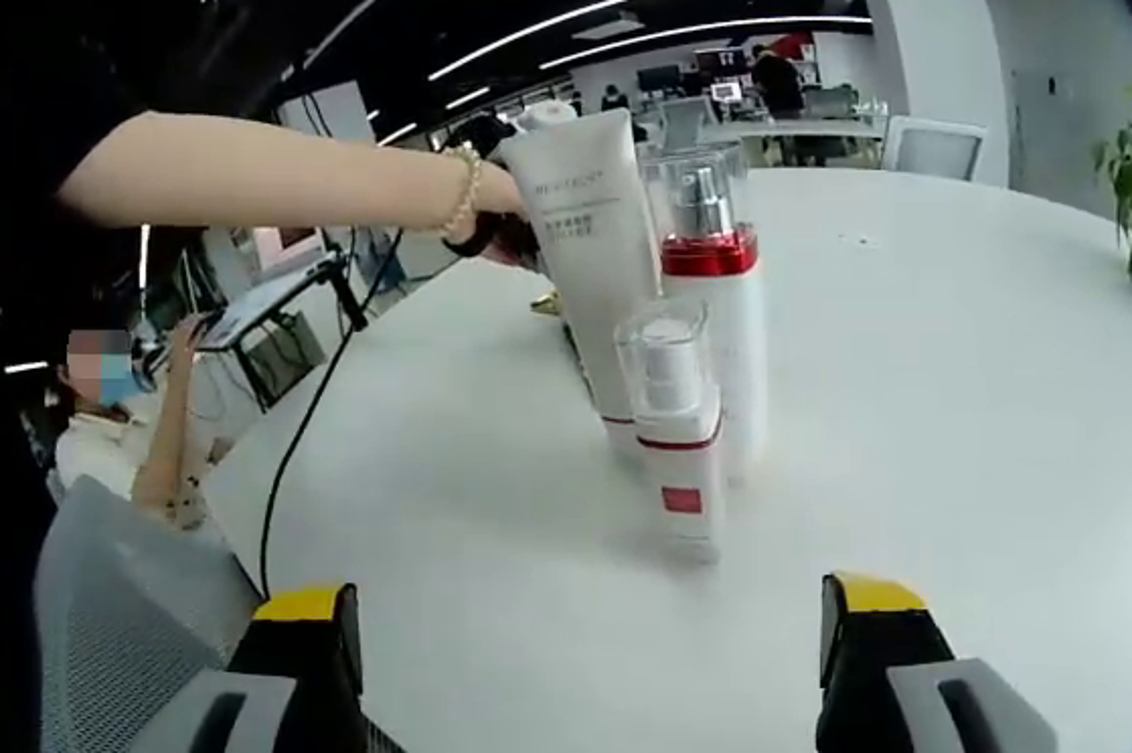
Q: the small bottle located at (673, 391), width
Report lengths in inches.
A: 1.1in
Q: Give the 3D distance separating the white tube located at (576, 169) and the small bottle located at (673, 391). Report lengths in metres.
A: 0.105m
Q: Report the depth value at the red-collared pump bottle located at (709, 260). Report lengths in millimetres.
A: 152mm
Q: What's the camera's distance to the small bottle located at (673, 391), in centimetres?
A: 13.0cm
